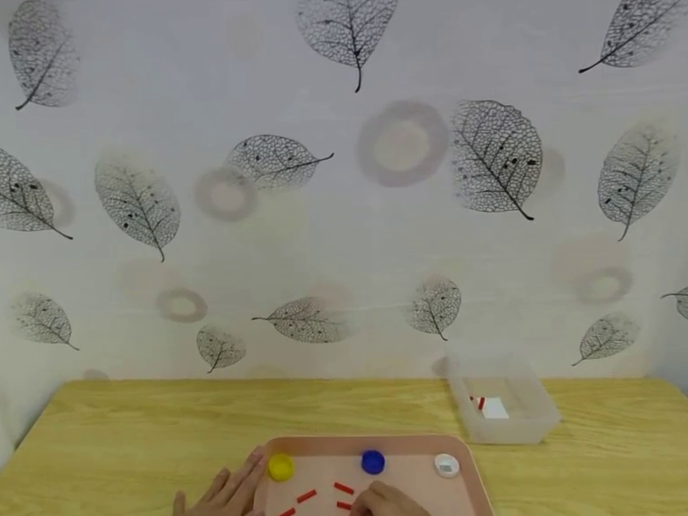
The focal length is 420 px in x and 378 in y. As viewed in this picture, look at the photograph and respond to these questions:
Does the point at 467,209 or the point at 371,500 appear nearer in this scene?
the point at 371,500

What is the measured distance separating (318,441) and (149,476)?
0.23 metres

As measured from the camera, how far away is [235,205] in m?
0.49

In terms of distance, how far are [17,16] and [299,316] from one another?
0.49 metres

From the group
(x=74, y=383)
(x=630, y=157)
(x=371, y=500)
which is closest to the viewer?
(x=371, y=500)

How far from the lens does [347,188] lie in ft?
1.62

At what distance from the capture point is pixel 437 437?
1.838 feet

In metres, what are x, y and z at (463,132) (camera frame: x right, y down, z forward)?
(0.127, -0.150, 0.475)

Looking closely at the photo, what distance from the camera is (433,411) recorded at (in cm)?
64.9

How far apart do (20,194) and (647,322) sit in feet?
2.87

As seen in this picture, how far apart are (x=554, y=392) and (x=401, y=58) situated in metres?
0.59

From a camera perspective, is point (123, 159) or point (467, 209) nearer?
point (123, 159)

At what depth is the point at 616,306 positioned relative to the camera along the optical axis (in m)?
0.64

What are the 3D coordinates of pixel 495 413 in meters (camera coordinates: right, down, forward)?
(0.218, 0.251, 0.640)

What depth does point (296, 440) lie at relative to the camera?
1.847 ft

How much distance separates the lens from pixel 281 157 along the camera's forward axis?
0.46 meters

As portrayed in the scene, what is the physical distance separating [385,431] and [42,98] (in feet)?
2.06

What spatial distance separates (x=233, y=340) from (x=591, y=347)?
54.0 centimetres

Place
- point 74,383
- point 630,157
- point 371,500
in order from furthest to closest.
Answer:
point 74,383 → point 630,157 → point 371,500

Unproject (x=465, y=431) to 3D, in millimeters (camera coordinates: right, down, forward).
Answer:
(169, 272, 615)

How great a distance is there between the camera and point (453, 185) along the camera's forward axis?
0.51m

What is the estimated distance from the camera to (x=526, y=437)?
1.999 feet

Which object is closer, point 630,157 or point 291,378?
point 630,157
